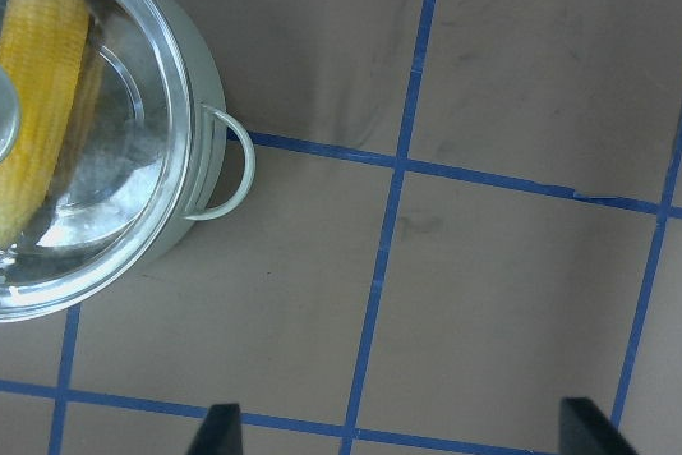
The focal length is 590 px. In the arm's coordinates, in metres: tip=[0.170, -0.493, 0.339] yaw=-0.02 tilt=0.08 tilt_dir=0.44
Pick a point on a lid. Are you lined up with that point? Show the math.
Lid: pixel (107, 214)
Going straight down, the gripper lands at: (338, 247)
Offset right in the image ~ -0.159 m
Offset up in the image ~ 0.038 m
Image right, in the arm's axes = (cos(yaw), sin(yaw)) = (cos(-0.02), sin(-0.02)) = (1.000, -0.020)
Image up, in the arm's axes = (-sin(yaw), cos(yaw)) = (0.020, 1.000)
Move = offset right * image right + offset up * image up = -0.159 * (1.000, -0.020) + 0.038 * (0.020, 1.000) = (-0.158, 0.041) m
New position = tip + move = (0.170, -0.493) + (-0.158, 0.041) = (0.012, -0.452) m
Length of the move = sqrt((-0.158)**2 + 0.041**2) = 0.163 m
Lined up (within 0.02 m)? 0.163 >= 0.02, so no
